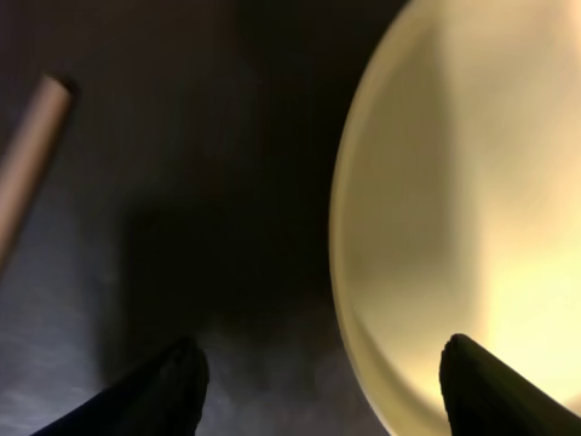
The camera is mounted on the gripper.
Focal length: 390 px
Q: distance pixel (263, 148) and pixel (524, 131)
[cm] Return JSON.
A: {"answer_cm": 10.1}
Q: How much is the distance from pixel (76, 355) to pixel (357, 251)? [cm] Return JSON.
A: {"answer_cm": 8.1}
Q: How much distance separates the camera from pixel (357, 251)? [cm] Return JSON.
A: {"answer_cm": 12.0}
Q: What is the direct line distance between pixel (508, 78) and pixel (436, 137)? [cm] Return JSON.
A: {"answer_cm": 4.0}
Q: Is pixel (263, 148) nearer the camera than pixel (508, 78), or is it the reverse? Return JSON.
A: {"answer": "pixel (263, 148)"}
Q: From this vantage point, how far off is pixel (436, 137)? [cm] Return JSON.
A: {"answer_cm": 13.0}
